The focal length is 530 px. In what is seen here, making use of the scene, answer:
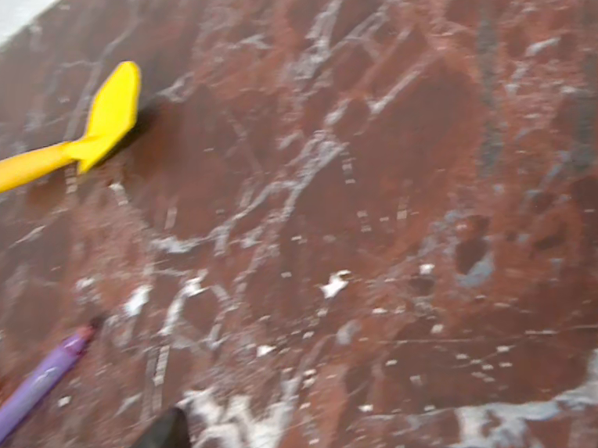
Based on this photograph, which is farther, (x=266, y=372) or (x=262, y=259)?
(x=262, y=259)

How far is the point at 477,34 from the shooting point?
249 mm

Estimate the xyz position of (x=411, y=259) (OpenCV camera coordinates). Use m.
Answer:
(0.053, 0.015, 0.246)

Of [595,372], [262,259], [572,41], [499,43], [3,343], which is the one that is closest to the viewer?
[595,372]

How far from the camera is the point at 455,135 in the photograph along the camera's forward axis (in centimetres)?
24.5

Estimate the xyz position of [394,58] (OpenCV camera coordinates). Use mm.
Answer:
(53, -87, 282)

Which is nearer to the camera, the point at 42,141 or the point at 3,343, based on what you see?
the point at 3,343

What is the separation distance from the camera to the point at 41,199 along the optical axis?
50.4cm

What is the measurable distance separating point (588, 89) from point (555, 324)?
0.307ft

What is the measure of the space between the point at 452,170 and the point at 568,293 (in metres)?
0.074

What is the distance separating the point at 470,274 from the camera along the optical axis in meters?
0.225

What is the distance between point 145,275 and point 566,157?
0.273m

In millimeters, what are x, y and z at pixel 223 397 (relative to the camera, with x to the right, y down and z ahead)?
(-36, 81, 302)

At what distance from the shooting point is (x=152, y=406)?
337 millimetres

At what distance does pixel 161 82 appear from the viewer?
1.421 ft

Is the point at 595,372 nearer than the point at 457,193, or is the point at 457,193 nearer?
the point at 595,372

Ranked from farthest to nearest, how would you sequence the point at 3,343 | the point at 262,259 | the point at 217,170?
the point at 3,343, the point at 217,170, the point at 262,259

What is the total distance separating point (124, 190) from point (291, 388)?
0.713ft

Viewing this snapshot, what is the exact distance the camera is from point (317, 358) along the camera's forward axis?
0.268 meters

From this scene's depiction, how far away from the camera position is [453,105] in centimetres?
25.0

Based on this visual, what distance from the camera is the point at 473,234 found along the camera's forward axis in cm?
22.8

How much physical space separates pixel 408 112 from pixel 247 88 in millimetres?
134

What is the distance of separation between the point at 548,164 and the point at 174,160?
0.867ft
